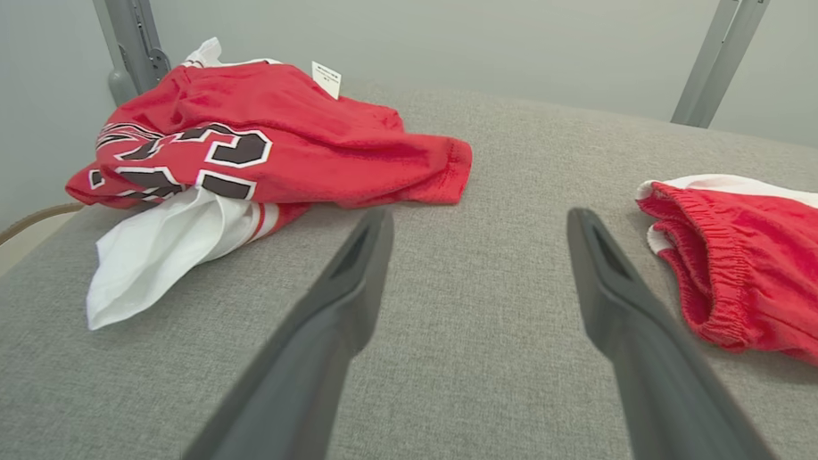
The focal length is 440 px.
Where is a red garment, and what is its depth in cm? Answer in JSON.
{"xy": [238, 130], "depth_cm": 26.8}
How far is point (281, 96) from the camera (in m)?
0.29
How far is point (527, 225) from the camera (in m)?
0.30
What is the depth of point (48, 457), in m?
0.17
